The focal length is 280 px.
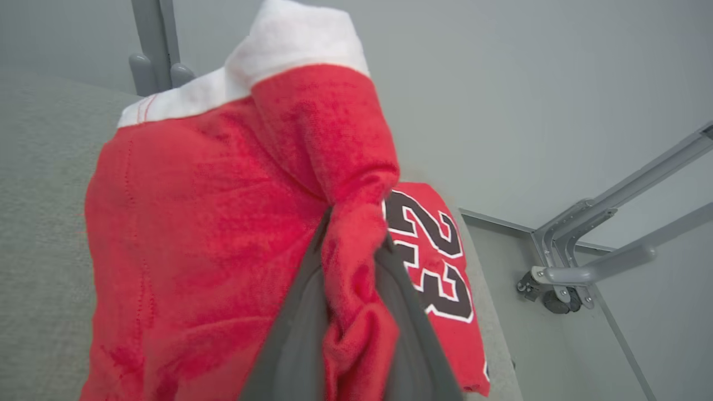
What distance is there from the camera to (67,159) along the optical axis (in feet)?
0.588

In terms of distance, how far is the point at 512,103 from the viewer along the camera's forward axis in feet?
1.805

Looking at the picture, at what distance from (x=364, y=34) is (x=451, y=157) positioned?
1.177ft

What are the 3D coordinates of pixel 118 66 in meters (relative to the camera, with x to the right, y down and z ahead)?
(-0.425, -0.232, 0.471)

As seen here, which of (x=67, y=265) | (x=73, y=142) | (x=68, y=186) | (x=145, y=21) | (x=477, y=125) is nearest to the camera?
(x=67, y=265)

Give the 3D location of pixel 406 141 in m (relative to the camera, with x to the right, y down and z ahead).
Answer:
(0.122, -0.127, 0.637)

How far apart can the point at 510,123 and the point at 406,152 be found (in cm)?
23.3

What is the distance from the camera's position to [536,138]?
61.4 cm

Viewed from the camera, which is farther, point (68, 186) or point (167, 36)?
point (167, 36)

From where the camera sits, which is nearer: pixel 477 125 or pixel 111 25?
pixel 111 25

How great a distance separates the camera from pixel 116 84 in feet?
1.614

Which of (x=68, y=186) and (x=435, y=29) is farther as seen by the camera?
(x=435, y=29)

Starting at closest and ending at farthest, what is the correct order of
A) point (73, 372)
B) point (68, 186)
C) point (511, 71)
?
point (73, 372), point (68, 186), point (511, 71)

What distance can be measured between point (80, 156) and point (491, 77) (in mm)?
589

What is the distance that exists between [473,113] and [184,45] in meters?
0.559

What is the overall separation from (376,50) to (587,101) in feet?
1.465

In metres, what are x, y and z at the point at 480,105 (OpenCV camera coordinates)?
(0.260, -0.186, 0.556)

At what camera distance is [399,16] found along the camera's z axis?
1.419 feet

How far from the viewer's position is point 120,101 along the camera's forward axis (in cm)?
23.7

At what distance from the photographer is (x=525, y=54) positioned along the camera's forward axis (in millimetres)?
472

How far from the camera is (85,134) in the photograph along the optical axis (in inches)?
7.77

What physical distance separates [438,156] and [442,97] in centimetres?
16.8

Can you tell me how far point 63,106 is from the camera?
209 millimetres
